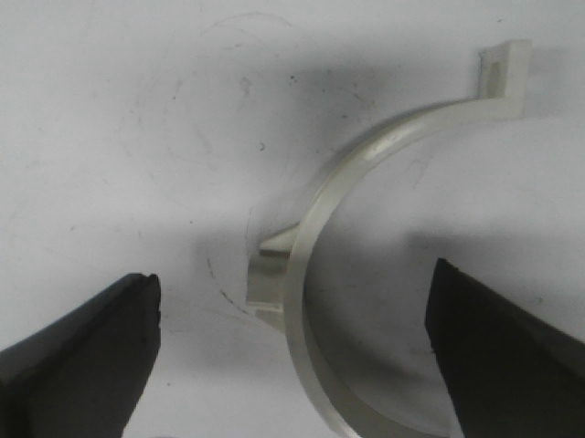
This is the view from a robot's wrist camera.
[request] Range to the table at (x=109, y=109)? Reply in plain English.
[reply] From the look of it, the table at (x=109, y=109) is 14.9 cm from the camera.
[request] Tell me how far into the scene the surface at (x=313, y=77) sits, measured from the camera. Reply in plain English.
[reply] Relative to the camera, the surface at (x=313, y=77) sits at a depth of 14.3 cm.
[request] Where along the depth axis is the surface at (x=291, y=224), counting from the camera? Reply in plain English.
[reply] Relative to the camera, the surface at (x=291, y=224) sits at a depth of 15.0 cm.
